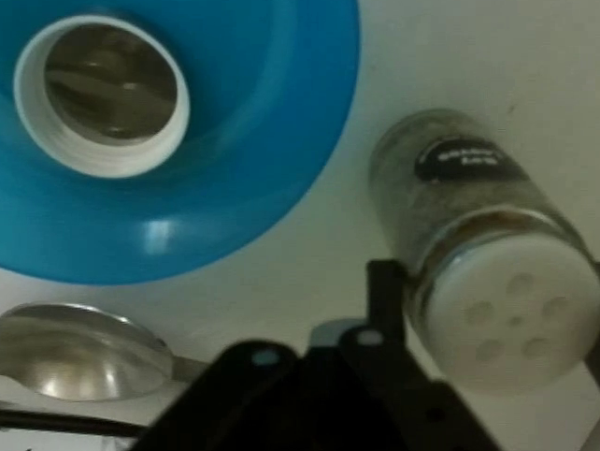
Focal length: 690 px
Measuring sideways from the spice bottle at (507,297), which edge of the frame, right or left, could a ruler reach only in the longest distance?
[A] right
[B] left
B

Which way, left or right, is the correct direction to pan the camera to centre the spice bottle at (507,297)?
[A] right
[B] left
A

